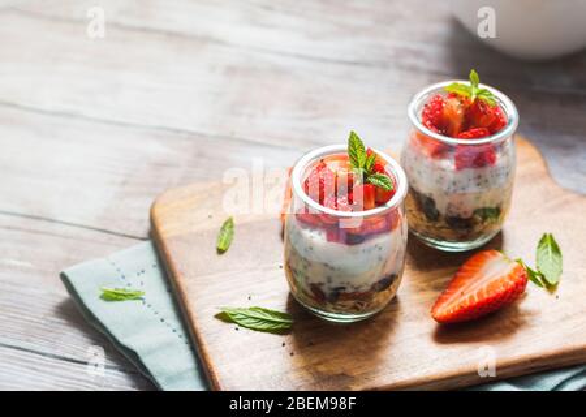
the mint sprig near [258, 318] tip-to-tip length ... 4 cm
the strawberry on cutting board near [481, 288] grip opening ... 3 cm
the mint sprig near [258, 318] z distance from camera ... 70 cm
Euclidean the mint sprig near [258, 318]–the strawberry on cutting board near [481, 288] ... 12 cm
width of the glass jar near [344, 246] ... 6 cm
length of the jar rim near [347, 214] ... 6 cm
